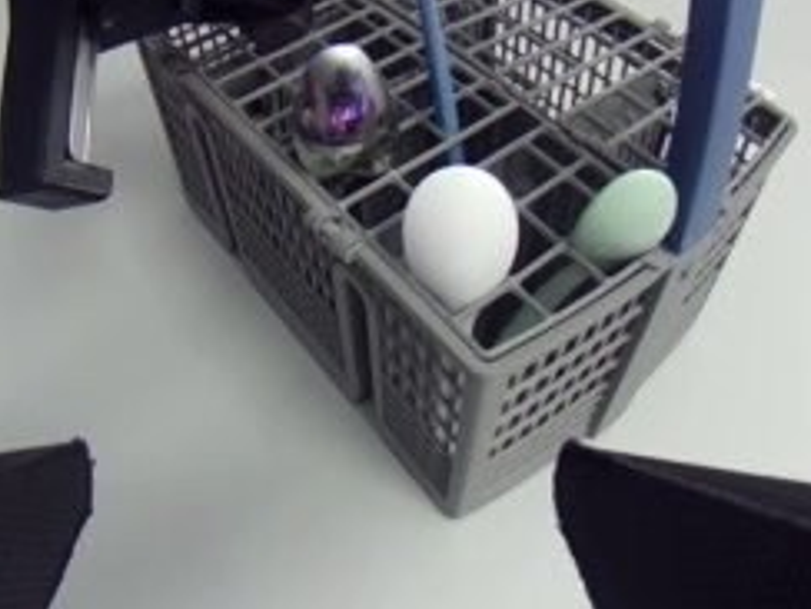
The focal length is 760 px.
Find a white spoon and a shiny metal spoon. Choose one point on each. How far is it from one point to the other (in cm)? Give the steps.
White spoon: pixel (460, 231), depth ≈ 16.9 cm
Shiny metal spoon: pixel (337, 104), depth ≈ 19.6 cm
Difference across the image ≈ 4.4 cm
Depth difference = 19.6 - 16.9 = 2.7 cm
Straight-line distance = sqrt(difference across the image^2 + depth difference^2) = sqrt(4.4^2 + 2.7^2) = 5.2 cm
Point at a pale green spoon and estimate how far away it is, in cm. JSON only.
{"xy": [629, 217], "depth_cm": 17.0}
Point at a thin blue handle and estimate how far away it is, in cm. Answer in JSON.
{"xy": [430, 24], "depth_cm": 18.5}
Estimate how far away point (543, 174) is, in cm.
21.0
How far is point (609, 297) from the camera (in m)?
0.179
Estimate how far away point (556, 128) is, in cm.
21.5
